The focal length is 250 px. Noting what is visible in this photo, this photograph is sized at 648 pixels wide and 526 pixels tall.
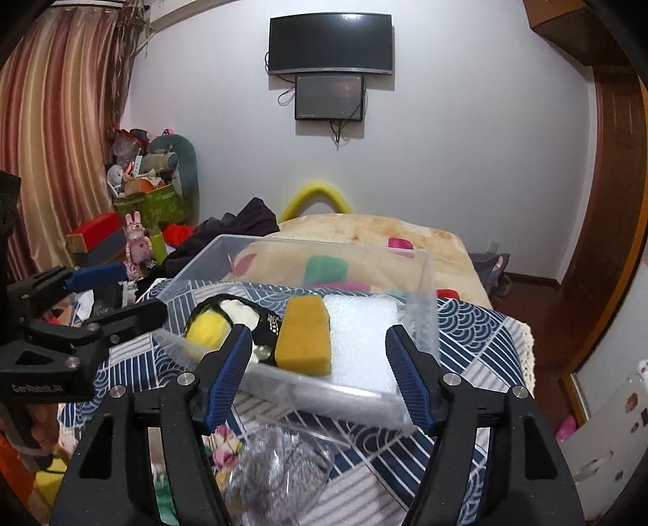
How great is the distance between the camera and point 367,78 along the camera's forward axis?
1.122 metres

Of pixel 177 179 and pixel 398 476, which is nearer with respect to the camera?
pixel 398 476

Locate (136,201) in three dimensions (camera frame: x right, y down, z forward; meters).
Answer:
(-1.149, -0.431, 1.250)

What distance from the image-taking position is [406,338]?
0.099 metres

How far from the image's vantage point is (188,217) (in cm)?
174.8

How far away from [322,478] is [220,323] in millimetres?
155

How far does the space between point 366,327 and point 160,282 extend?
33.9 cm

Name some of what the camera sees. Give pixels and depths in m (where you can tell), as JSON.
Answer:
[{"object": "yellow ball", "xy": [207, 330], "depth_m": 0.200}, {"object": "clear plastic box", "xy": [429, 283]}, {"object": "white foam block", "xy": [363, 344], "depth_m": 0.204}, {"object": "mustard sponge", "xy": [305, 336], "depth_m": 0.180}, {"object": "blue-and-white patterned cloth", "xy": [466, 324], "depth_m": 0.242}]

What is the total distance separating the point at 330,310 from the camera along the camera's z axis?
24.1 cm

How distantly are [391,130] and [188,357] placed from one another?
1.501 meters

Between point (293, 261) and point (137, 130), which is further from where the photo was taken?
point (137, 130)

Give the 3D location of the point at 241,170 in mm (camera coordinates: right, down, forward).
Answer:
(-513, -665, 1555)

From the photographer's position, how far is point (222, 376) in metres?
0.078

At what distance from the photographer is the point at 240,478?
0.385 ft

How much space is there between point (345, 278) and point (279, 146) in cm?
142.1

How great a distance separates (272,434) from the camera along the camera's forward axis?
0.515 ft

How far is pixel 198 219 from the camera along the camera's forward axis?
1807 mm

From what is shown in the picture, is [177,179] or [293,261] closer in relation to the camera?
[293,261]
